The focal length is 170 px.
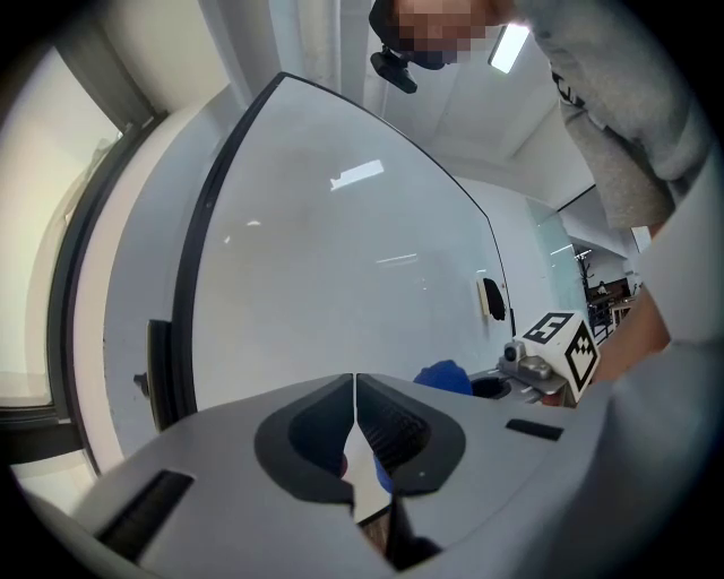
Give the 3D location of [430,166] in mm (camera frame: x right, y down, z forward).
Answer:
(240, -432, 496)

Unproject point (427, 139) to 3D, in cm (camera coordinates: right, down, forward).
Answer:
(79.3, -182.6, 159.2)

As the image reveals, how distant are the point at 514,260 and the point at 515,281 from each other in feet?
0.698

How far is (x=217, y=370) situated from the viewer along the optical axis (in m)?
0.115

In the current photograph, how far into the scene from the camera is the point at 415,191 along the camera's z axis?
1.226 ft

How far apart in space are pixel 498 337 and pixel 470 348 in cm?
32.4

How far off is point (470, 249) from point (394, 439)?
2.008 ft

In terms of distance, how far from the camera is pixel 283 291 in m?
0.165

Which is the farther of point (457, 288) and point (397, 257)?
point (457, 288)

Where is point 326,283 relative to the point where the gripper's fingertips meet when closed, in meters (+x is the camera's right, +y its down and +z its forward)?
(-0.049, -0.061, 0.085)

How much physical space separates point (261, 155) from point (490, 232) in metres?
1.138

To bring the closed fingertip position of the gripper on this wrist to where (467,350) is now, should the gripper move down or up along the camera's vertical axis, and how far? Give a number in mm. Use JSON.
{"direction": "down", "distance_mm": 96}

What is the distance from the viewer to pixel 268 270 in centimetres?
16.0

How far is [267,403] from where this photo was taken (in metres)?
0.061

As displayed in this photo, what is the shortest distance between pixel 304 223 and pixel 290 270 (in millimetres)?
64

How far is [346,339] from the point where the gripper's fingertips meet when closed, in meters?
0.090

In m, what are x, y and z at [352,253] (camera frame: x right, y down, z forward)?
(-0.012, -0.049, 0.225)

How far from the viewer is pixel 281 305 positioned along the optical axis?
16.1 centimetres

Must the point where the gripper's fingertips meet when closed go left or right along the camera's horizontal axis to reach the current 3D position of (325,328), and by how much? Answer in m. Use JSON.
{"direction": "left", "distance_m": 0.048}

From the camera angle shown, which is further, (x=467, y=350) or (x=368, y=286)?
(x=467, y=350)

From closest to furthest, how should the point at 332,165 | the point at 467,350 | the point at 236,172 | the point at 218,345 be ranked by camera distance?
the point at 218,345 < the point at 236,172 < the point at 332,165 < the point at 467,350

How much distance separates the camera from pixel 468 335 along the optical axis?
15.22 inches

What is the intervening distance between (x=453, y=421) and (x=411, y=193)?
1.371 feet

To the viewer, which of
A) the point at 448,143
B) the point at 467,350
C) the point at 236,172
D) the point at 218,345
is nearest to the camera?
the point at 218,345

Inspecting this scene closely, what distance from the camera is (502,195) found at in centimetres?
152.5

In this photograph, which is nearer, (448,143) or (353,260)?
(353,260)

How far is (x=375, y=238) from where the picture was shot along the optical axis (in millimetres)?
256
